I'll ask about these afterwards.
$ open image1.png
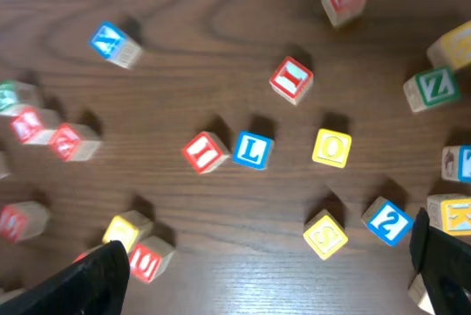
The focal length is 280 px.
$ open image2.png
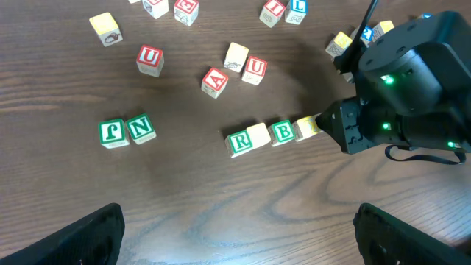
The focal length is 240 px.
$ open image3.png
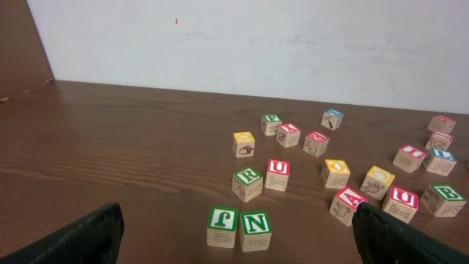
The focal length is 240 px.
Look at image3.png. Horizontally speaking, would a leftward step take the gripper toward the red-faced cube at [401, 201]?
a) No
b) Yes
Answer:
a)
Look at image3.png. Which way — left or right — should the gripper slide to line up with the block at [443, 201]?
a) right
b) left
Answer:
a)
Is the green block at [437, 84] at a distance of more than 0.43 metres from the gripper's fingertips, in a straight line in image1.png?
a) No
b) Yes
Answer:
a)
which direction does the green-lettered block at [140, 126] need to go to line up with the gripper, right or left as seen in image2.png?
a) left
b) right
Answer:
b)
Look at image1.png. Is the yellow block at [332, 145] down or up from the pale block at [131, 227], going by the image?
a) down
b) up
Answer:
b)
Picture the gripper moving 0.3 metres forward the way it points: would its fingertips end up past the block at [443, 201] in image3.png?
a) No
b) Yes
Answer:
b)
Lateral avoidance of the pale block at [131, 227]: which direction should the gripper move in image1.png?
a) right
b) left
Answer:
a)
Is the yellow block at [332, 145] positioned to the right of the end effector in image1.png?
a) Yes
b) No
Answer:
a)
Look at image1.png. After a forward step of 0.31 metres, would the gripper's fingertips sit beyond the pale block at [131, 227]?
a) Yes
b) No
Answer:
a)
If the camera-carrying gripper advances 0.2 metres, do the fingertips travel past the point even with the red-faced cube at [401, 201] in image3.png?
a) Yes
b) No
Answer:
a)
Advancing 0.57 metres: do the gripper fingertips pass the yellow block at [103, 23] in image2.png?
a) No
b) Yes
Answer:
b)
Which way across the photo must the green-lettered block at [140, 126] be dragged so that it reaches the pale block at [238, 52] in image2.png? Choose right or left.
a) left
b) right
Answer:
b)
